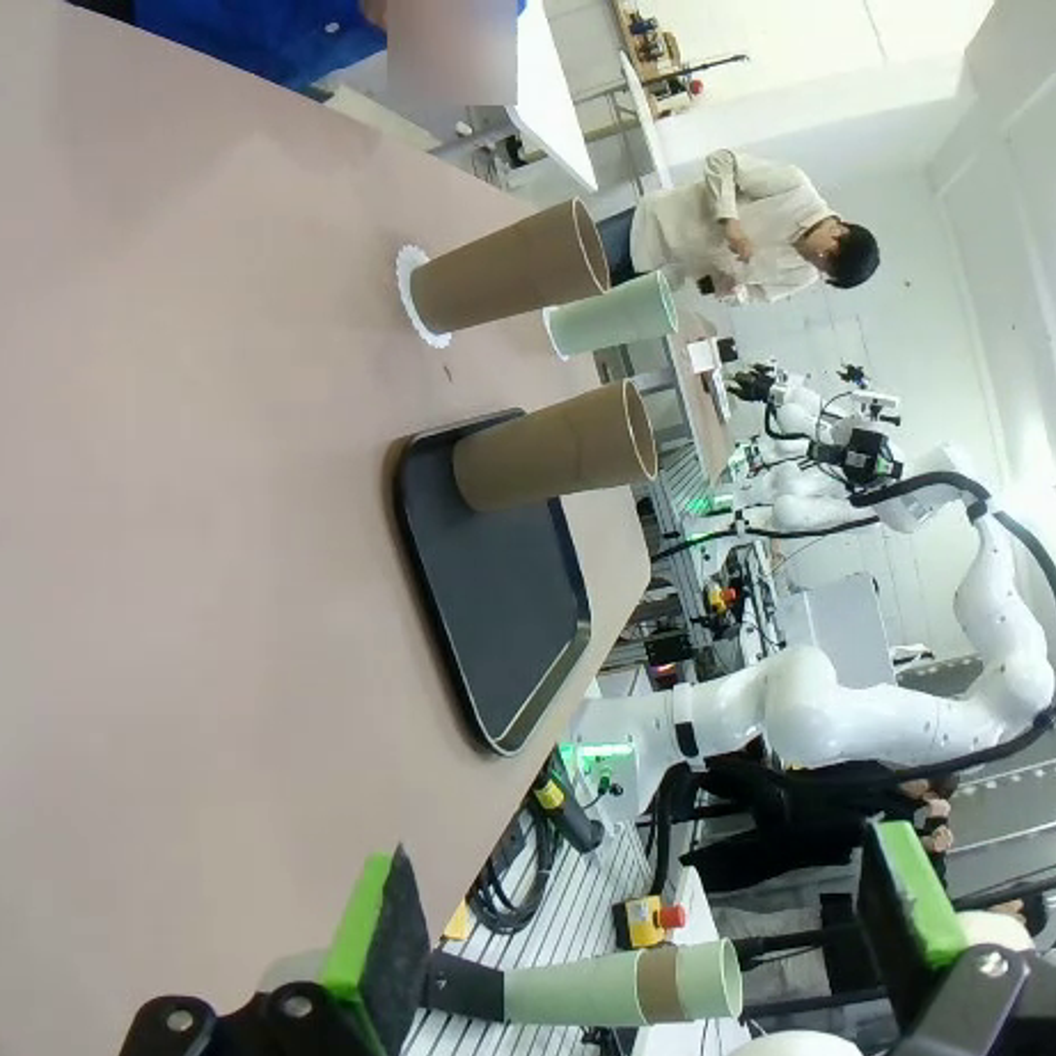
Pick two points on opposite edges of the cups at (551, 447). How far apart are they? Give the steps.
Actual span ≈ 6.8 cm
Edge pixels: (540, 411), (565, 493)
Span in the image = sqrt((565 - 540)^2 + (493 - 411)^2) = 86 px
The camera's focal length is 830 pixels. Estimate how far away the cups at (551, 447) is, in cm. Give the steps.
Depth = focal length * actual span / span in the image = 830 * 6.8 / 86 = 65.6 cm
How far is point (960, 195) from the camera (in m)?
4.852
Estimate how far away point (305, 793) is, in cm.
40.6
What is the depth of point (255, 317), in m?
0.448
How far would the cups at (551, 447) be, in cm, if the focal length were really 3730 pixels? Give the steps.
Depth = focal length * actual span / span in the image = 3730 * 6.8 / 86 = 294.9 cm
